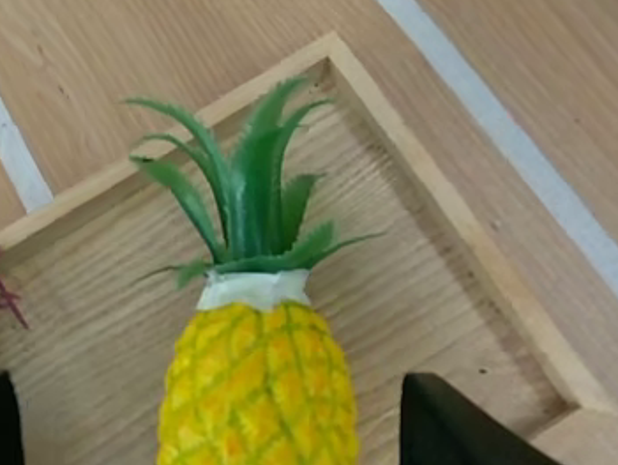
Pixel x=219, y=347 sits 7.3 inches from the camera.
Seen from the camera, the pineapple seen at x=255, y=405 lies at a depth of 7.0 inches.
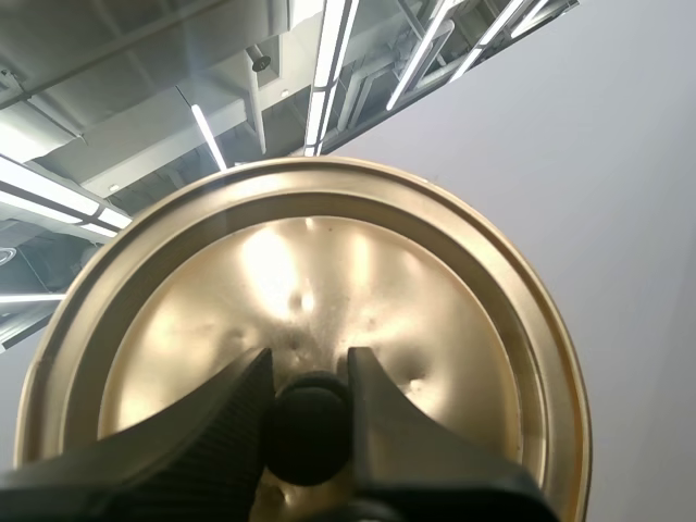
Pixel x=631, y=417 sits 14.4 inches from the camera.
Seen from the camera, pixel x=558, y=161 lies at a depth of 15.9 inches.
